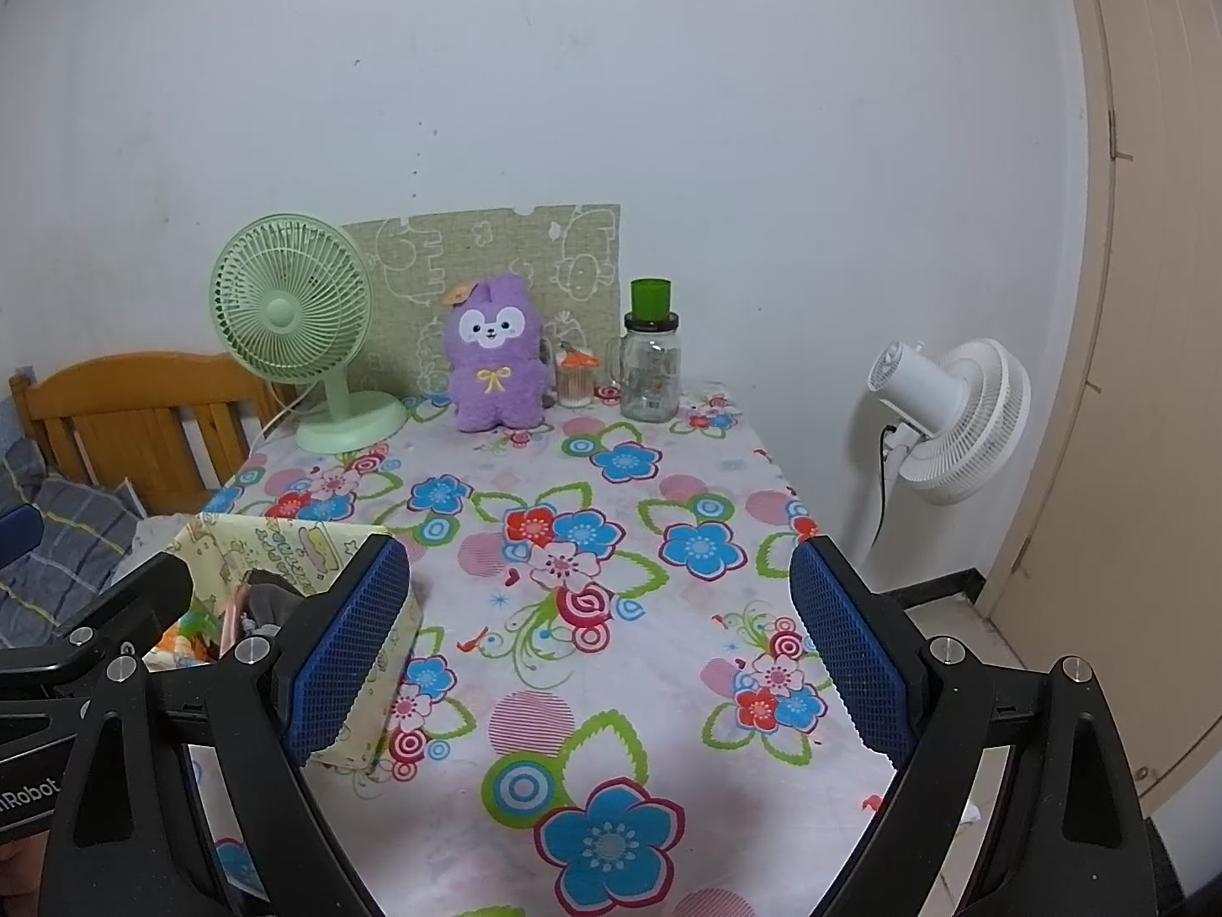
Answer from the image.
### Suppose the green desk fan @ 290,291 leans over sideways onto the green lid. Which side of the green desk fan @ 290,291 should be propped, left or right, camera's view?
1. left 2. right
2. right

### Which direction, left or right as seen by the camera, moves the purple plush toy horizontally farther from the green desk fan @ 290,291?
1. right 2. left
1. right

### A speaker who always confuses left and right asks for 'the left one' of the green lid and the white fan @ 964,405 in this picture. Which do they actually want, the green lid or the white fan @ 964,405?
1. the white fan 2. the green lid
1. the white fan

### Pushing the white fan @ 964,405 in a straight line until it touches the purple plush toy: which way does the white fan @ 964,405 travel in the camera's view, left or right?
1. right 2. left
2. left

